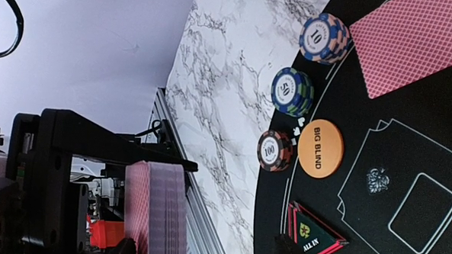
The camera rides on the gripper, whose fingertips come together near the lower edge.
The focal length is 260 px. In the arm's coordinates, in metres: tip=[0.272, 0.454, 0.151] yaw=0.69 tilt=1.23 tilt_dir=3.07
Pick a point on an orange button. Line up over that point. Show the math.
Orange button: at (321, 143)
Going straight down, the gripper lands at: (205, 250)
Offset right in the image ≈ -0.045 m (measured in the arm's xy plane; from this camera angle, the point appears right of the landing spot)
Offset up in the image ≈ 0.055 m
Image right, in the arm's axes = (cos(yaw), sin(yaw)) = (cos(0.69), sin(0.69)) = (0.771, 0.637)
Image up, in the arm's axes = (-sin(yaw), cos(yaw)) = (-0.637, 0.771)
Move = offset right × image right + offset up × image up = -0.045 × (0.771, 0.637) + 0.055 × (-0.637, 0.771) = (-0.070, 0.014) m
Goal = tip + move = (0.272, 0.454) + (-0.070, 0.014) = (0.202, 0.468) m
Distance to move = √((-0.070)² + 0.014²) = 0.071 m
Lined up before moving (within 0.02 m)? 0.071 ≥ 0.02, so no
